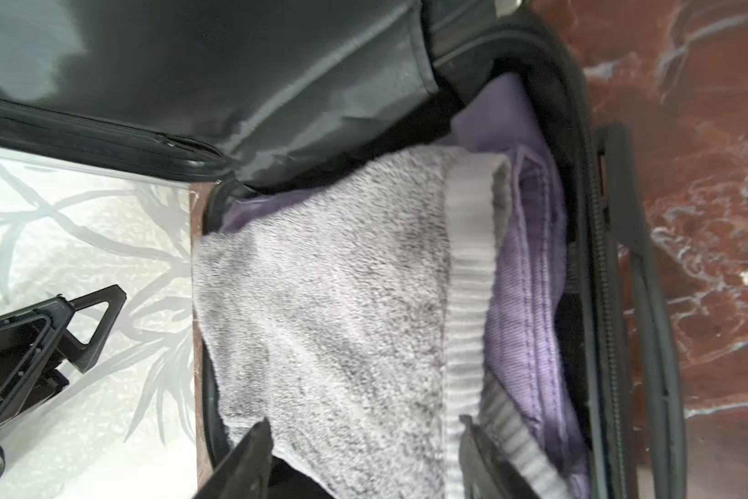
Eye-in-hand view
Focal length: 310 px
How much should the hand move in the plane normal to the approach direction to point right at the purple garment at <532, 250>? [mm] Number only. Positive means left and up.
(-81, +28)
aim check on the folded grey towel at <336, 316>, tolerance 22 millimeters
no
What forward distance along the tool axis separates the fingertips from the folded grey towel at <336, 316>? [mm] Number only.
102
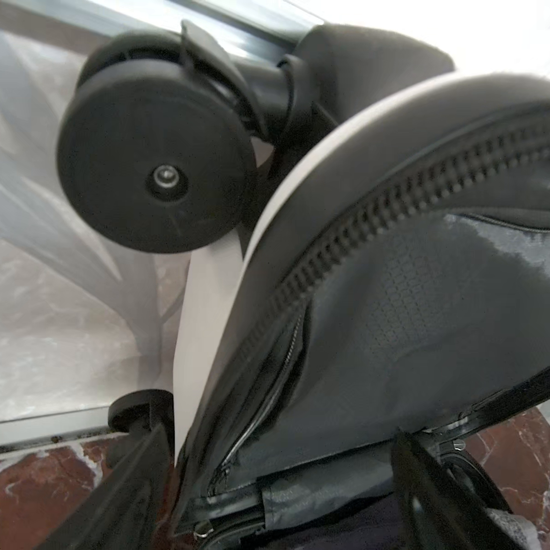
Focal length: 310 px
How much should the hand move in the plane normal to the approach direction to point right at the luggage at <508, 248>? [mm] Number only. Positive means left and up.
(-92, +41)
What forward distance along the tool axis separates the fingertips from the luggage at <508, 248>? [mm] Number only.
50
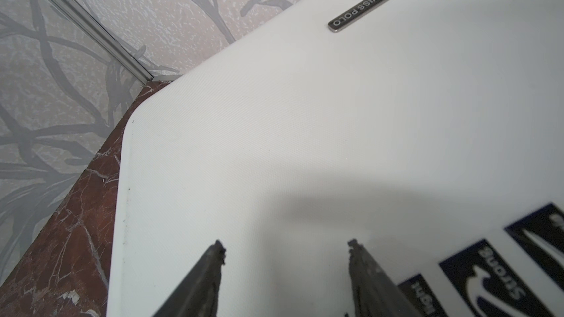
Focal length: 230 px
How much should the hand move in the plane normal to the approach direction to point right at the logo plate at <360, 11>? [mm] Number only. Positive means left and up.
(-66, +84)
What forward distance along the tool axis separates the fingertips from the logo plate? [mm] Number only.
142
